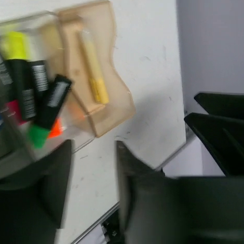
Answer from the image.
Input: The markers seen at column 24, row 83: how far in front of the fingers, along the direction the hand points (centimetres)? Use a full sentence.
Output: The approach-axis offset between the TCP and the markers seen at column 24, row 83 is 10.3 centimetres.
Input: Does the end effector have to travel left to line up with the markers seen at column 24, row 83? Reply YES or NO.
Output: YES
